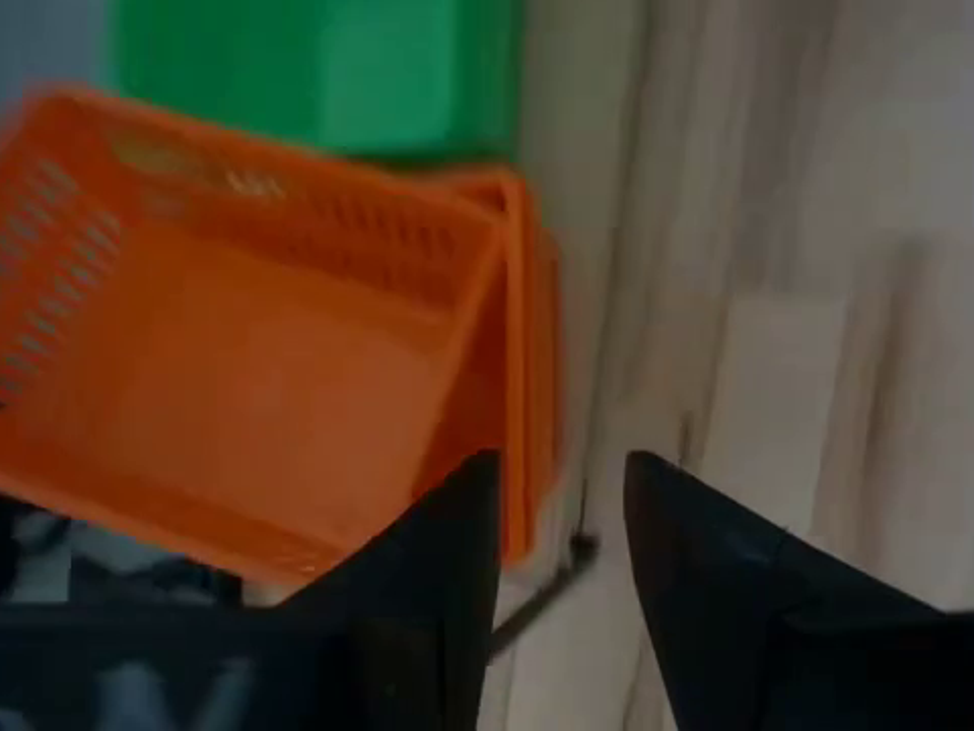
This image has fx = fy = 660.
> In the image, going from the green basket seen at (250, 47) to the orange basket seen at (187, 342), is the direction up or down? Answer in JSON.
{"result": "down"}
> What lateral direction should the gripper take to approach the orange basket seen at (187, 342)? Answer in JSON.
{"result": "left"}
> Does the gripper lie to the right of the green basket seen at (250, 47) in the frame? Answer in JSON.
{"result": true}
